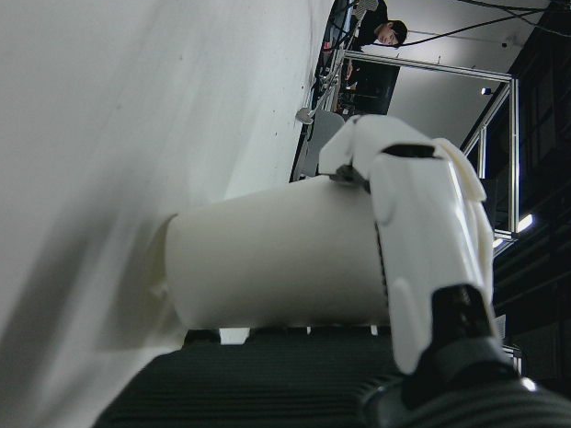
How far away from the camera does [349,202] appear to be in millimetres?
158

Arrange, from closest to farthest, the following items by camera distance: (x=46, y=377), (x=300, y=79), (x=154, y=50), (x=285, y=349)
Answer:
(x=285, y=349) < (x=46, y=377) < (x=154, y=50) < (x=300, y=79)

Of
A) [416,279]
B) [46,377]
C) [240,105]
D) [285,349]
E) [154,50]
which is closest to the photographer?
[416,279]

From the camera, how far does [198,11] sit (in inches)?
8.45

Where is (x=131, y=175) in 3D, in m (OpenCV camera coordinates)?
(-0.066, -0.017, 0.183)

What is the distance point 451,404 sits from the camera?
0.078 m

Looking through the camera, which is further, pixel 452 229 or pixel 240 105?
pixel 240 105

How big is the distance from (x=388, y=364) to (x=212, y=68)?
19.9cm

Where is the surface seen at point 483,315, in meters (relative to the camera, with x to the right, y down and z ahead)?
(0.040, 0.020, 0.086)

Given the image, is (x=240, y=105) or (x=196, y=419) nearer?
(x=196, y=419)

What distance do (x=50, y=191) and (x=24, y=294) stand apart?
0.111 ft

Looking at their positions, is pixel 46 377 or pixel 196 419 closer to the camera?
pixel 196 419

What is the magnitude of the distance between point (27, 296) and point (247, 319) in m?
0.081

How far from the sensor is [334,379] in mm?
102

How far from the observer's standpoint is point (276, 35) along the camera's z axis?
39.6 cm

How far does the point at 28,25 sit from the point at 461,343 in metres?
0.135

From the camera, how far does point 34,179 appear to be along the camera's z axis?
0.429ft

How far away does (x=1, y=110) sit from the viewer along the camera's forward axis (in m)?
0.113

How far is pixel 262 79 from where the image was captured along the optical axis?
378 millimetres

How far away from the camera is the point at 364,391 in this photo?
0.098 meters

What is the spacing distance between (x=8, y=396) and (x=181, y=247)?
0.091 m

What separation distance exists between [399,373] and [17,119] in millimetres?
124

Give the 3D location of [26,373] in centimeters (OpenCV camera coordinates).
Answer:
(-8.8, 5.4, 14.4)
